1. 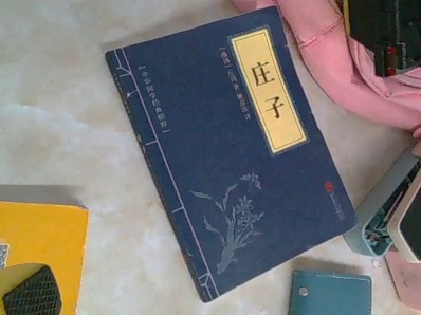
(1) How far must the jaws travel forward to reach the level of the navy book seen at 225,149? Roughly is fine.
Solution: 0.20 meters
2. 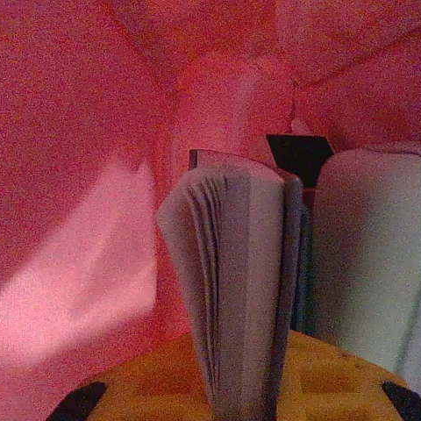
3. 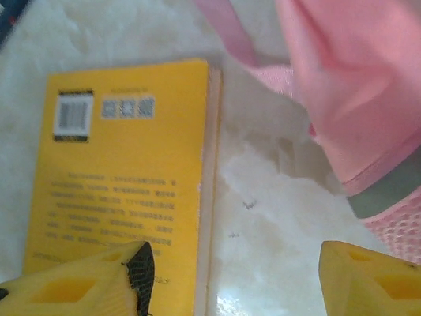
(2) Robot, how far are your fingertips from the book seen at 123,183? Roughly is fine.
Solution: 0.13 meters
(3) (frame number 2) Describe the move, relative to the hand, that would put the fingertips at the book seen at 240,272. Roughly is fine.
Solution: Left by 0.00 meters, up by 0.04 meters, back by 0.02 meters
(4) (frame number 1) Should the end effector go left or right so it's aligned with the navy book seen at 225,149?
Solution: Left
